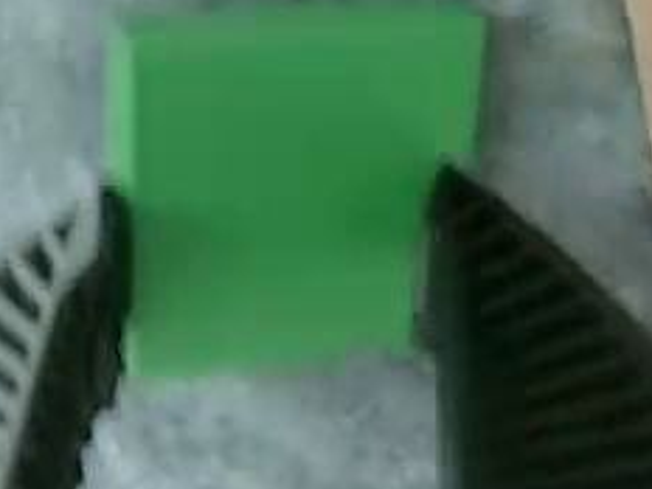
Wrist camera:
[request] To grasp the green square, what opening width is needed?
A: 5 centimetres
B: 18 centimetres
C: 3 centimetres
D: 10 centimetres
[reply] C
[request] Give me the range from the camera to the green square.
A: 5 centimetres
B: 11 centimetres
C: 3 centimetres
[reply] B
